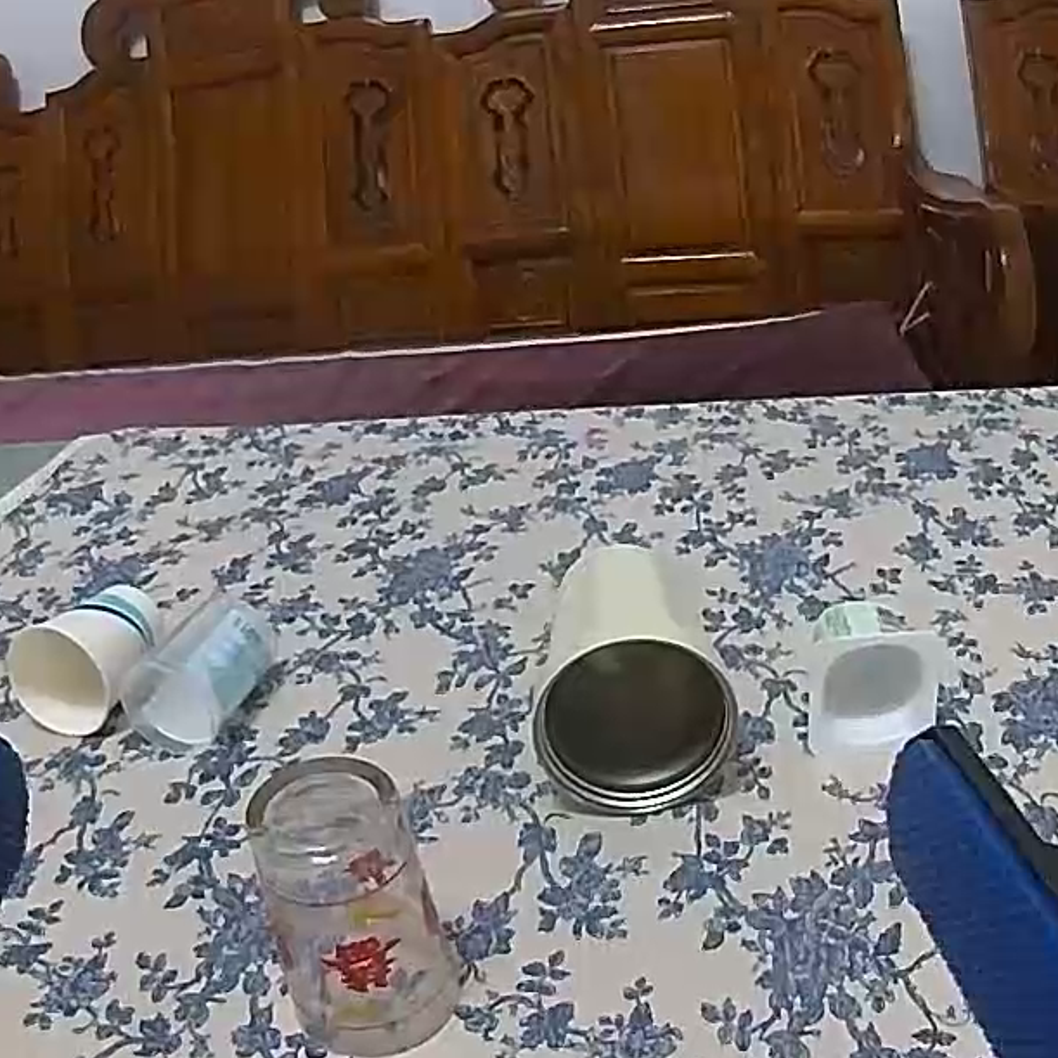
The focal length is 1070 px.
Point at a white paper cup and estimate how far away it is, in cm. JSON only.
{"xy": [73, 664], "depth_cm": 56.3}
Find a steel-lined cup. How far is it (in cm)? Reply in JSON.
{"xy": [631, 710], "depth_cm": 48.3}
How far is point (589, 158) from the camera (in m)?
1.534
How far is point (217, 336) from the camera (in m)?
1.725
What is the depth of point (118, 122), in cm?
171.7
